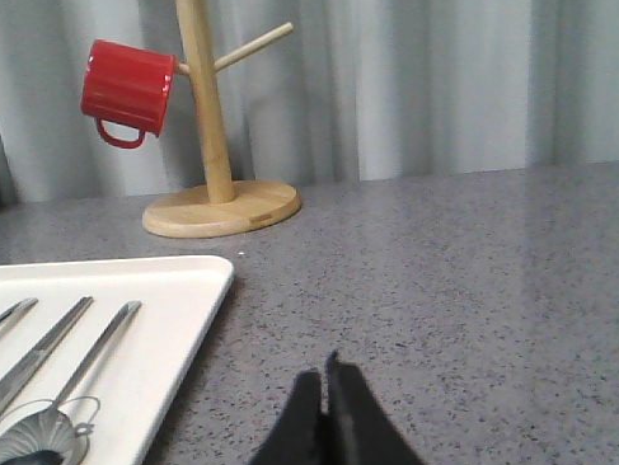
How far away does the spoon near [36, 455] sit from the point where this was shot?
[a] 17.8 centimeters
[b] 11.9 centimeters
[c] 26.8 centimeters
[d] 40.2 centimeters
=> c
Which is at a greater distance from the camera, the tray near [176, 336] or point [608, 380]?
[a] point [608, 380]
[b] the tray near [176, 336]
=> b
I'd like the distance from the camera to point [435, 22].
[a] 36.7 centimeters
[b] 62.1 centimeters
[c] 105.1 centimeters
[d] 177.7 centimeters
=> b
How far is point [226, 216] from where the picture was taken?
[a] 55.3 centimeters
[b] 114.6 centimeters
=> a
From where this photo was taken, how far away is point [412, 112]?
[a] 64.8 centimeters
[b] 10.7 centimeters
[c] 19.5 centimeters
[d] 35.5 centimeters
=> a
